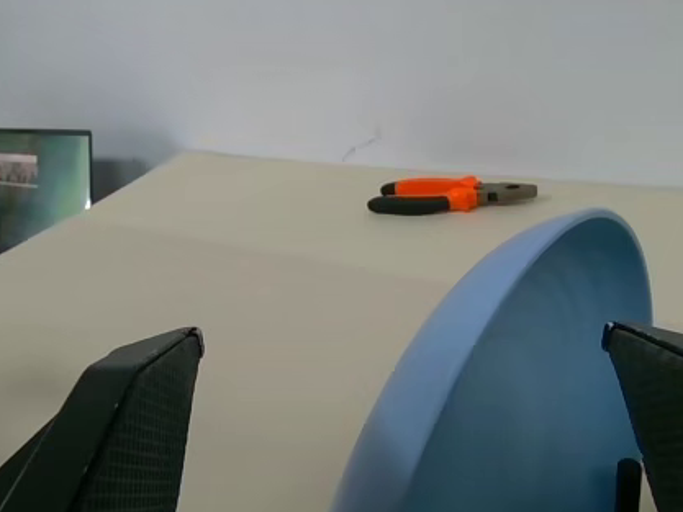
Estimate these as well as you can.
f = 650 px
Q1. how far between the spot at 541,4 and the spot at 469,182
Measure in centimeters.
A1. Roughly 14.7 centimeters

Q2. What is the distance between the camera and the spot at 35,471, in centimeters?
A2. Roughly 6.2 centimeters

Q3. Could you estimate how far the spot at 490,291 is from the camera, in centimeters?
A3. Roughly 11.9 centimeters

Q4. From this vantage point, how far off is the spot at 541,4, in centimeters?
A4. Roughly 51.5 centimeters

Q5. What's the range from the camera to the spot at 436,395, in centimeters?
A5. Roughly 10.2 centimeters

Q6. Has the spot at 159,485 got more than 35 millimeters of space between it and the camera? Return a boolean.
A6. True

